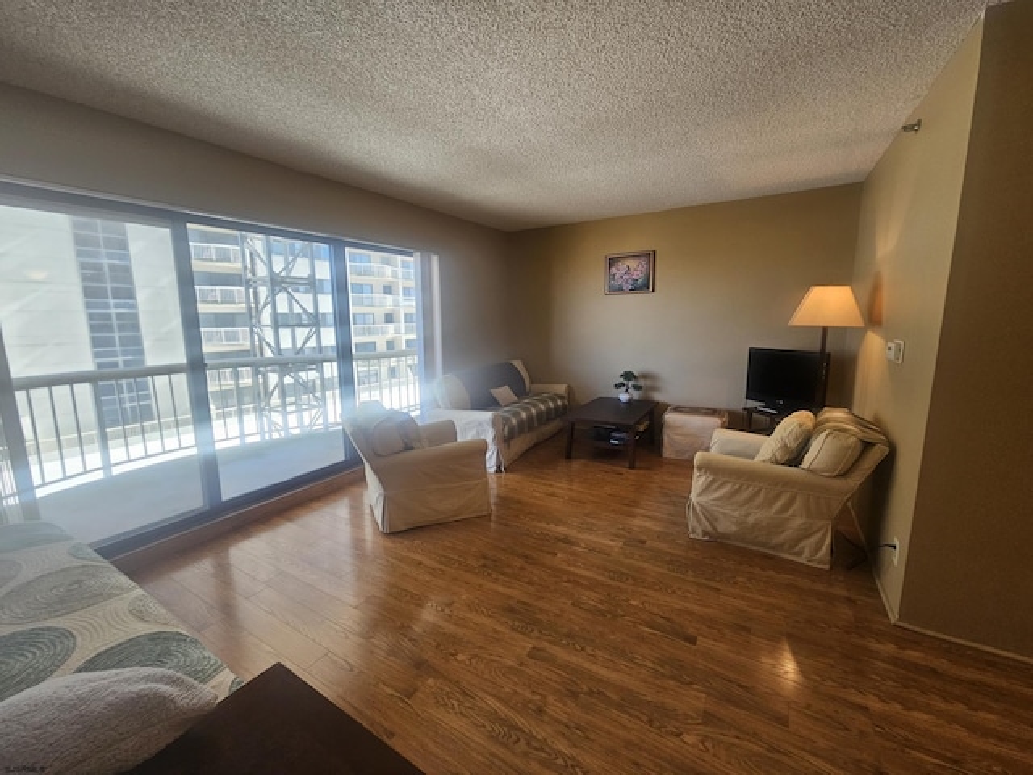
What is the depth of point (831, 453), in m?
2.166
